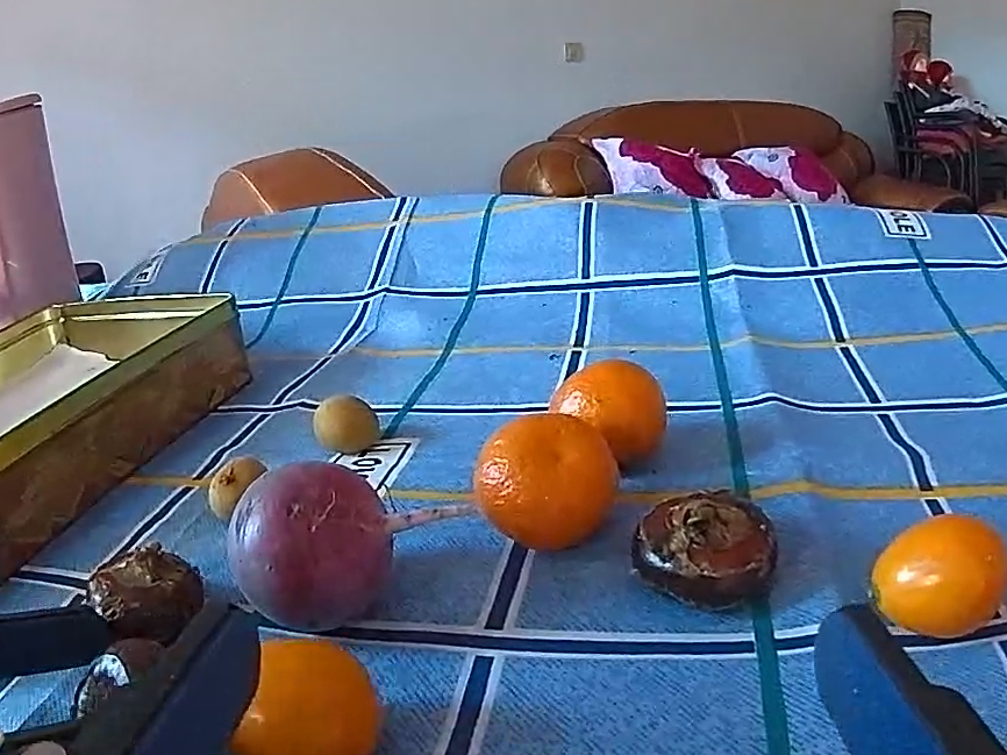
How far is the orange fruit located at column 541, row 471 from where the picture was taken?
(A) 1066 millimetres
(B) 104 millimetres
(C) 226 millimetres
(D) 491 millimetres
C
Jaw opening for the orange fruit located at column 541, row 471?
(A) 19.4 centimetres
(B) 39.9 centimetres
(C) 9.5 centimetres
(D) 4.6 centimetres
D
